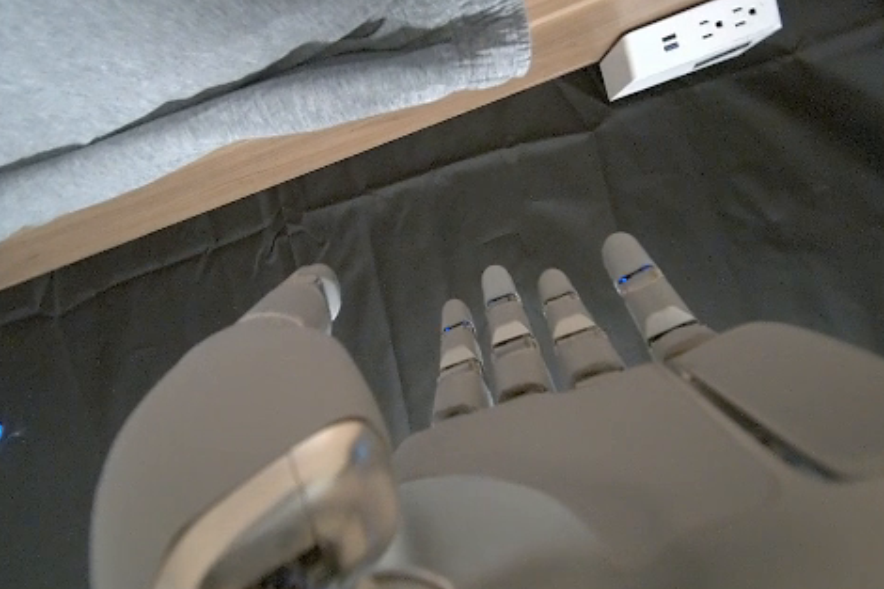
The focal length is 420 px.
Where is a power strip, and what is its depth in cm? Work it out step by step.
Pixel: (708, 34)
Edge pixels: (680, 14), (701, 66)
Apparent size = sqrt((701 - 680)^2 + (66 - 14)^2) = 56 px
True size: about 5.3 cm
Distance = focal length * true size / apparent size = 420 * 5.3 / 56 = 39.8 cm
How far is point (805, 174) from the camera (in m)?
0.465
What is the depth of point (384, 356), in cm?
55.0
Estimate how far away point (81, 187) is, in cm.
26.8
